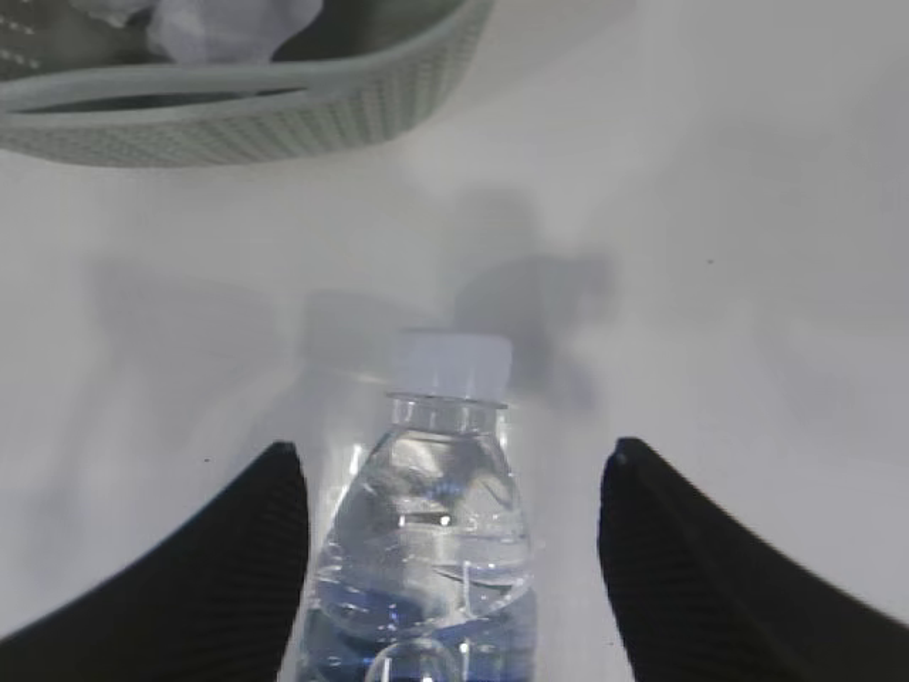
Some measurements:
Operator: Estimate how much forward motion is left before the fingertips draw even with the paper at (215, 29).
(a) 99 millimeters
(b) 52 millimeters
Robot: a
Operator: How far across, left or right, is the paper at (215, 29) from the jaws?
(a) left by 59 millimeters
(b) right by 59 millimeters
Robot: a
